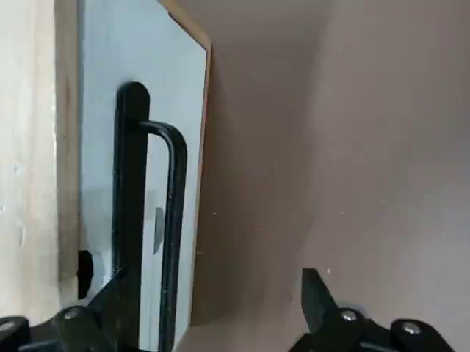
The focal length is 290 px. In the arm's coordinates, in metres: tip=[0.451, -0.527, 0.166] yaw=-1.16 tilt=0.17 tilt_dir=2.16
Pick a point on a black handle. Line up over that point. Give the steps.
Black handle: pixel (175, 220)
Going straight down, the gripper lands at: (255, 204)
Error right in the picture ~ -0.026 m
Error up in the picture ~ 0.028 m (measured in the arm's xy plane; from this camera angle, the point appears below the landing spot)
Picture right, in the arm's axes = (cos(yaw), sin(yaw)) = (cos(-1.16), sin(-1.16)) = (0.399, -0.917)
Picture up, in the arm's axes = (-sin(yaw), cos(yaw)) = (0.917, 0.399)
Move = error right * picture right + error up * picture up = -0.026 * (0.399, -0.917) + 0.028 * (0.917, 0.399) = (0.015, 0.035) m
Goal = tip + move = (0.451, -0.527) + (0.015, 0.035) = (0.466, -0.492) m
Distance to move = sqrt(0.015**2 + 0.035**2) = 0.038 m
Already lined up (within 0.02 m)? 0.038 >= 0.02, so no
